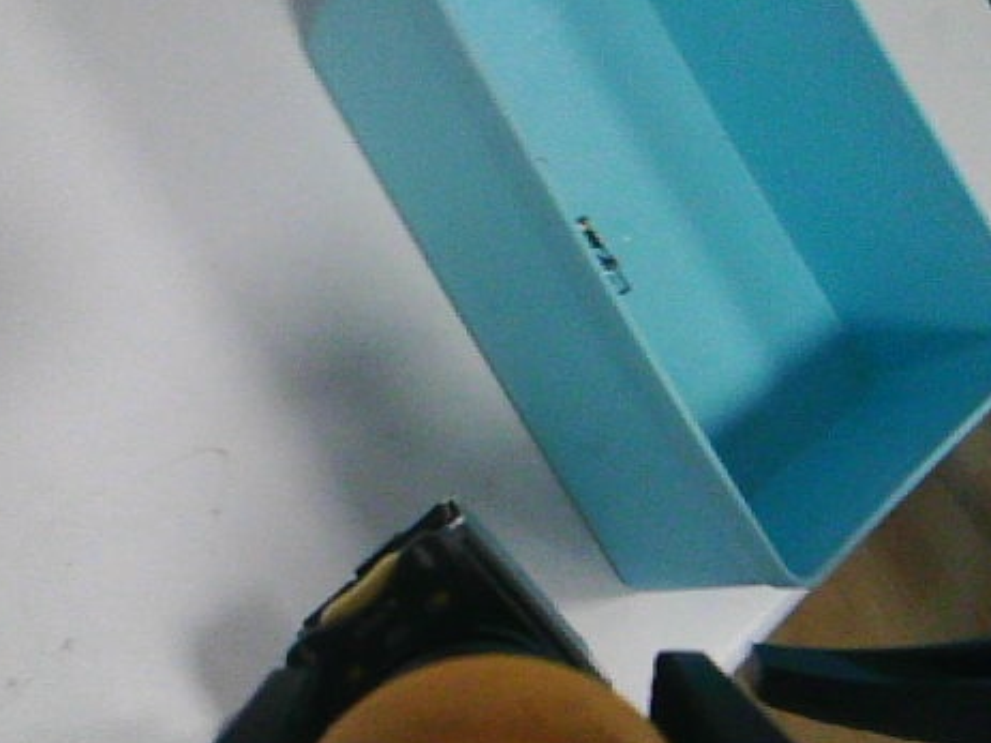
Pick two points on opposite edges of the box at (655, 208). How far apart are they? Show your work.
Real size ≈ 24.5 cm
Endpoints: (467, 322), (891, 67)
Size in the image = √((891 − 467)² + (322 − 67)²) = 495 px
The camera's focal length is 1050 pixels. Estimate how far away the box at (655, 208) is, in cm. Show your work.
Distance from the camera = focal length × real size ÷ size in the image = 1050 × 24.5 ÷ 495 = 52.0 cm
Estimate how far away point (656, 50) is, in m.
0.558
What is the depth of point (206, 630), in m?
0.379
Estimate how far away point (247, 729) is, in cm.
8.8
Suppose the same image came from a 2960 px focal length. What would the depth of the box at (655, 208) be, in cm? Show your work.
Distance from the camera = focal length × real size ÷ size in the image = 2960 × 24.5 ÷ 495 = 146.5 cm
